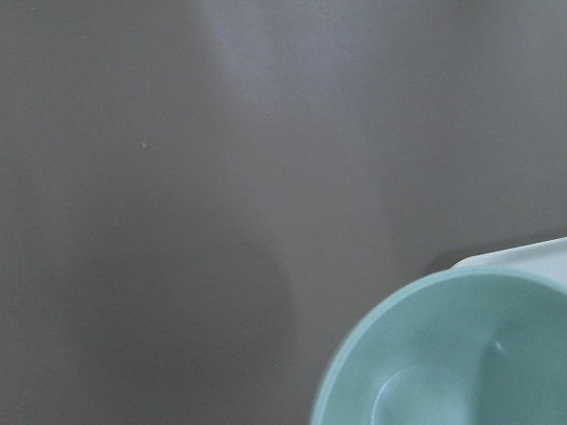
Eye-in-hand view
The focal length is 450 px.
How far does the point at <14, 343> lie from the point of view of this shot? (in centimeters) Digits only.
27.1

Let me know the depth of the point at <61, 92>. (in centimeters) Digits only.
31.4

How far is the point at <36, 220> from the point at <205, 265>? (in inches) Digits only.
4.5

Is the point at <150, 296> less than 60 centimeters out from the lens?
yes

